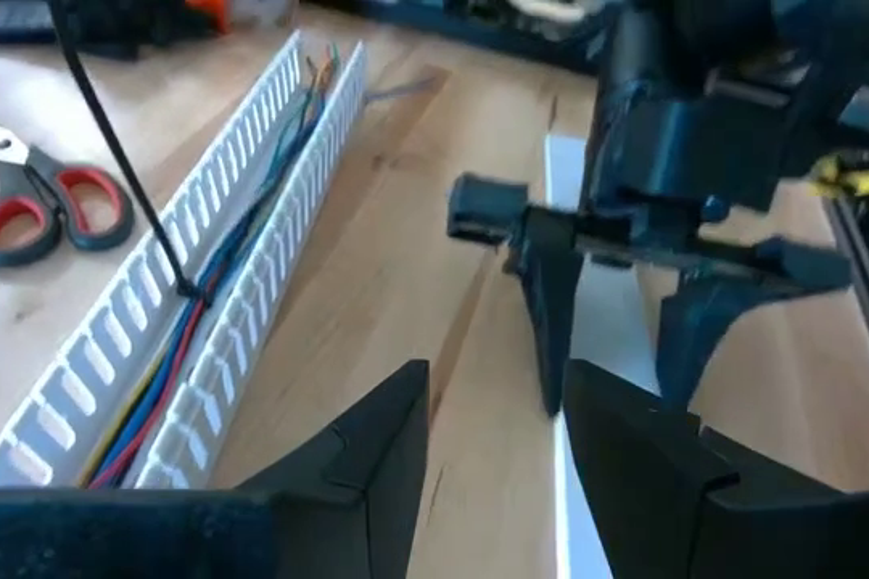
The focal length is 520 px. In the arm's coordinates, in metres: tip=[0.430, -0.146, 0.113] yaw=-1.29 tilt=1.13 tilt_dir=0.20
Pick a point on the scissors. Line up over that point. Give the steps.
Scissors: pixel (41, 179)
Going straight down, the gripper lands at: (425, 565)
Offset right in the image ≈ -0.226 m
Offset up in the image ≈ 0.188 m
Image right, in the arm's axes = (cos(yaw), sin(yaw)) = (cos(-1.29), sin(-1.29)) = (0.277, -0.961)
Image up, in the arm's axes = (-sin(yaw), cos(yaw)) = (0.961, 0.277)
Move = offset right · image right + offset up · image up = -0.226 · (0.277, -0.961) + 0.188 · (0.961, 0.277) = (0.118, 0.269) m
New position = tip + move = (0.430, -0.146) + (0.118, 0.269) = (0.548, 0.123) m
Length of the move = √(0.118² + 0.269²) = 0.294 m
Lined up before moving (within 0.02 m)? 0.294 ≥ 0.02, so no
